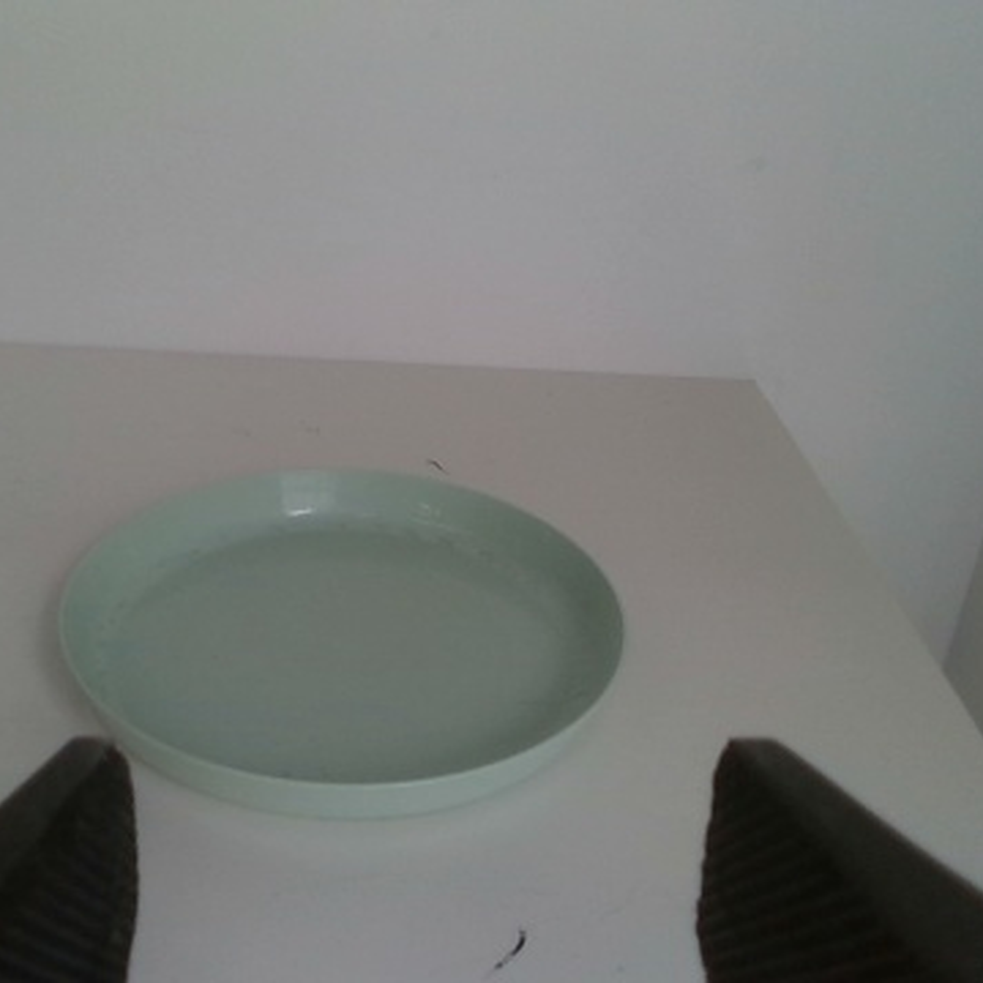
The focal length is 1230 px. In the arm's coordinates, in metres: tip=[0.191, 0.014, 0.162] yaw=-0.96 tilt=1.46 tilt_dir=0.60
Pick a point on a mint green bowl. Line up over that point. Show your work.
Mint green bowl: pixel (342, 643)
Going straight down, the gripper lands: below the picture
Error right in the picture ≈ -0.007 m
Error up in the picture ≈ 0.261 m
Picture right, in the arm's axes = (cos(yaw), sin(yaw)) = (cos(-0.96), sin(-0.96)) = (0.574, -0.819)
Picture up, in the arm's axes = (-sin(yaw), cos(yaw)) = (0.819, 0.574)
Move = error right * picture right + error up * picture up = -0.007 * (0.574, -0.819) + 0.261 * (0.819, 0.574) = (0.210, 0.156) m
Target = tip + move = (0.191, 0.014) + (0.210, 0.156) = (0.401, 0.170) m
Length of the move = sqrt(0.210^2 + 0.156^2) = 0.262 m
Lined up before the move (within 0.02 m)? 0.262 >= 0.02, so no
